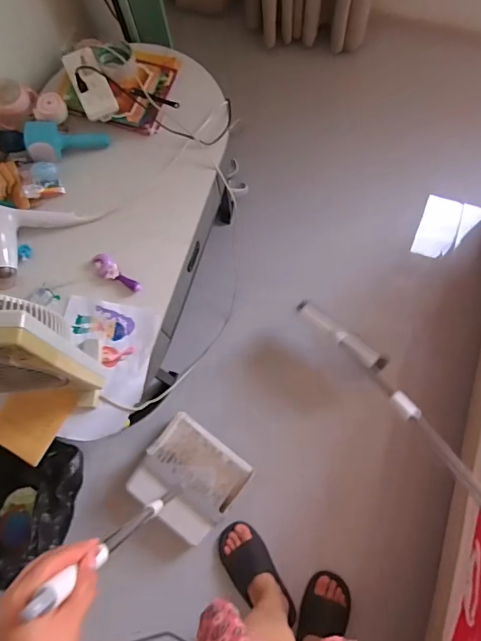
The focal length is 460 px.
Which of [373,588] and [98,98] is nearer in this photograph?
[98,98]

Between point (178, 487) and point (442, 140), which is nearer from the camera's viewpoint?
point (178, 487)

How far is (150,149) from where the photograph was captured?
1116 millimetres

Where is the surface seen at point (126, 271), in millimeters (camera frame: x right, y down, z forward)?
(-252, -109, 1012)

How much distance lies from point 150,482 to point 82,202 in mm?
722

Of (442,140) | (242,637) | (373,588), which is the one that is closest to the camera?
(242,637)

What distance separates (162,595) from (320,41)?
75.34 inches

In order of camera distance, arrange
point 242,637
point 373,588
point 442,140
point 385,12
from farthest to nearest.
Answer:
1. point 442,140
2. point 385,12
3. point 373,588
4. point 242,637

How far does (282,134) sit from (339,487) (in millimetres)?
1663

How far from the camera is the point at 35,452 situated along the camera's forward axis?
937mm

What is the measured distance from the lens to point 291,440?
1.84 meters

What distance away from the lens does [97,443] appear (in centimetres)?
130.5

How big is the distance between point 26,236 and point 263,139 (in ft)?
5.10

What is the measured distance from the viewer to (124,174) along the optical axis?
1.11m

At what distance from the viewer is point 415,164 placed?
2467 mm

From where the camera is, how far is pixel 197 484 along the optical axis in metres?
1.18

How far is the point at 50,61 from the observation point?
1288mm

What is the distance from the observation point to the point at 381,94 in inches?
86.49

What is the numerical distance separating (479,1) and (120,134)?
1748mm

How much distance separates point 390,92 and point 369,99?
9.8 centimetres

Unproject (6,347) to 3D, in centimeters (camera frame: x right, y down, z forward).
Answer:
(-32.2, 3.7, 63.2)

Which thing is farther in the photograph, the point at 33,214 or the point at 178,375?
the point at 178,375

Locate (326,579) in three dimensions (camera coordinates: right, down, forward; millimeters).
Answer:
(221, 664, 1179)
